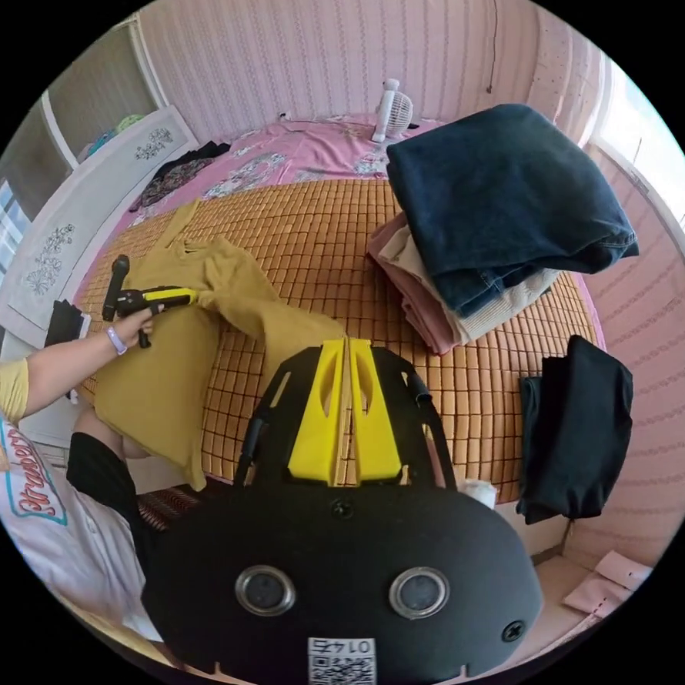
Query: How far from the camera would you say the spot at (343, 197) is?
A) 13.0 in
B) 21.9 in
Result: B)
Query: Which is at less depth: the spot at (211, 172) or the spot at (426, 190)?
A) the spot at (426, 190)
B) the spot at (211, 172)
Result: A)
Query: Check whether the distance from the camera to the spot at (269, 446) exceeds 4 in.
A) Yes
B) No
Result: B)
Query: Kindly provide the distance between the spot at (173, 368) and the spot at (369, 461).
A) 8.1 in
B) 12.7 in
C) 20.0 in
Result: C)
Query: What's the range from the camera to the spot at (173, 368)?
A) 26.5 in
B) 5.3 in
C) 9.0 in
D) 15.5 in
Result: D)
